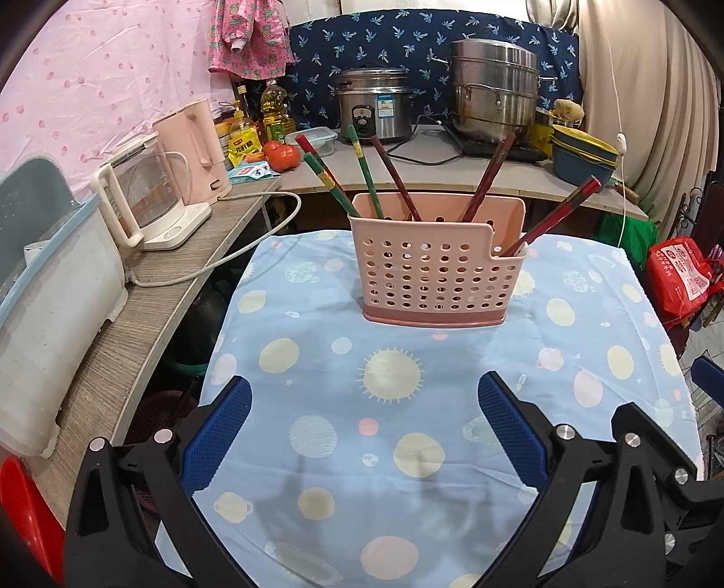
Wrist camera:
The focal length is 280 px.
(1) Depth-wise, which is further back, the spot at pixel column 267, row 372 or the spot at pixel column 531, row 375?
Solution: That would be the spot at pixel column 267, row 372.
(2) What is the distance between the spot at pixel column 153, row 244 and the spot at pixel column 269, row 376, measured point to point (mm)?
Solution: It's about 364 mm.
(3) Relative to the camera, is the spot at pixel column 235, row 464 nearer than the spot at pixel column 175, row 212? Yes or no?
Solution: Yes.
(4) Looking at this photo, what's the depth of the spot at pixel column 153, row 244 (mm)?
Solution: I'd estimate 415 mm.
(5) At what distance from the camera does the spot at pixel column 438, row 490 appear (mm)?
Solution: 200 mm from the camera.
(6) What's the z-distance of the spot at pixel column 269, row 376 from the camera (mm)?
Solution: Roughly 306 mm.
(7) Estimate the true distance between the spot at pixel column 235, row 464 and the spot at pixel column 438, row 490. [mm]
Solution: 203 mm
